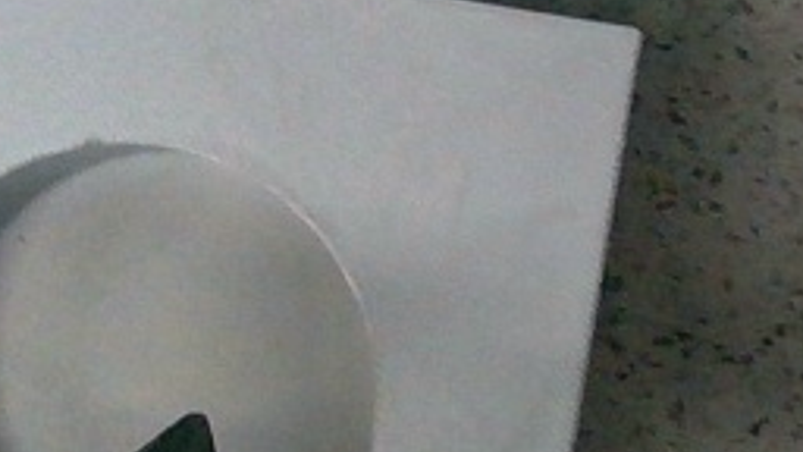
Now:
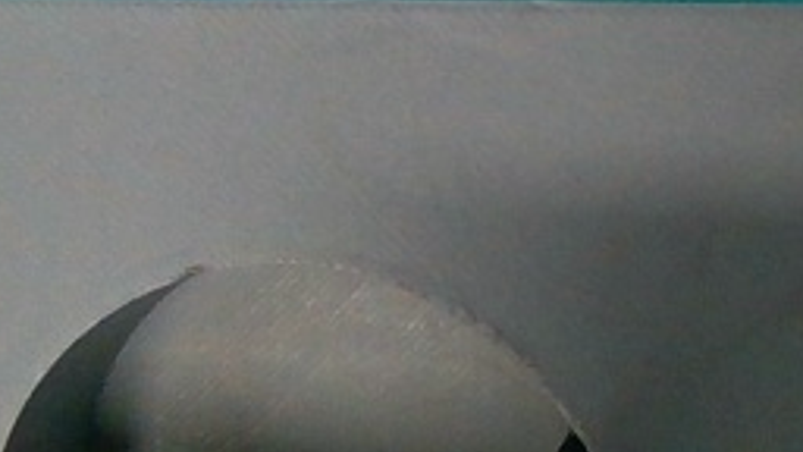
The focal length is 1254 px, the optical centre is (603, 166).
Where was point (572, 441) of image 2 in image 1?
on the gripper
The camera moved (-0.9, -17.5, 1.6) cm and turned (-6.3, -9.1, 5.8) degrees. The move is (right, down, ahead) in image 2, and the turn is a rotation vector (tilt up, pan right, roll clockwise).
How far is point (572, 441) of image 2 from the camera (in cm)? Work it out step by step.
In image 1: it moves with the camera, so can't triangulate
Depth by eye ≈ 9.2 cm
